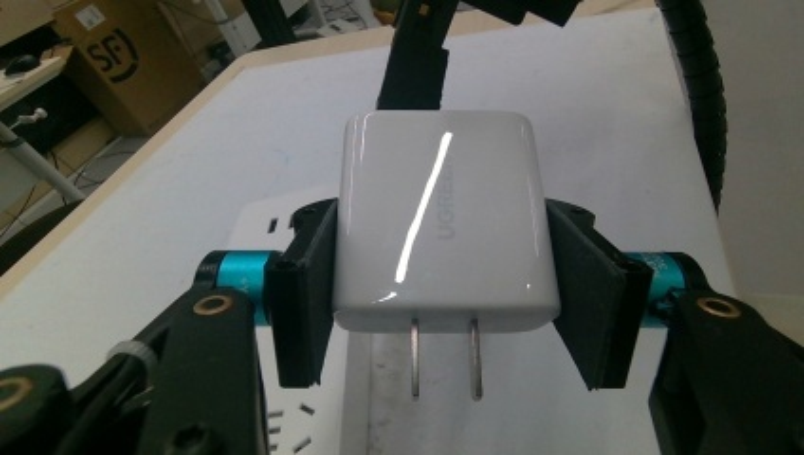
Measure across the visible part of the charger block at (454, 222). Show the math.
Actual span: about 4.1 cm
Opposite edges: (338, 222), (547, 222)
Apparent span = 547 - 338 = 209 px
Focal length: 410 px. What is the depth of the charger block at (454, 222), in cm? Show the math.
Depth = focal length * actual span / apparent span = 410 * 4.1 / 209 = 8.0 cm
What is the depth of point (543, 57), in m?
0.37
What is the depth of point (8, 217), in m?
1.73
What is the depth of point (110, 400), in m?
0.05
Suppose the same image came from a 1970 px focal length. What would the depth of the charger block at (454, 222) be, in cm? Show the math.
Depth = focal length * actual span / apparent span = 1970 * 4.1 / 209 = 38.6 cm
